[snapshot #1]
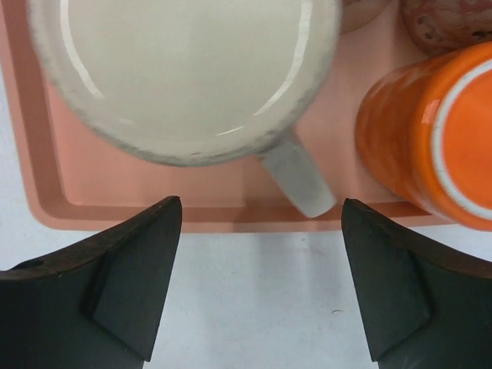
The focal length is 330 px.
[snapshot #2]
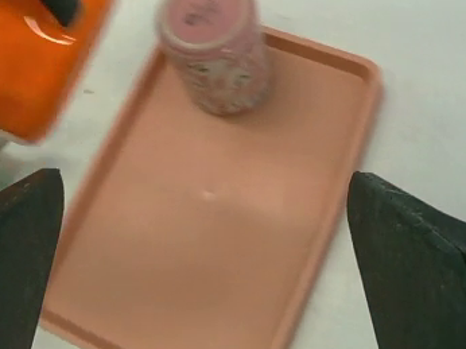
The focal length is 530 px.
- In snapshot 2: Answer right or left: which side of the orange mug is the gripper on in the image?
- Right.
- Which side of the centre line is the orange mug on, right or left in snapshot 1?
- Right.
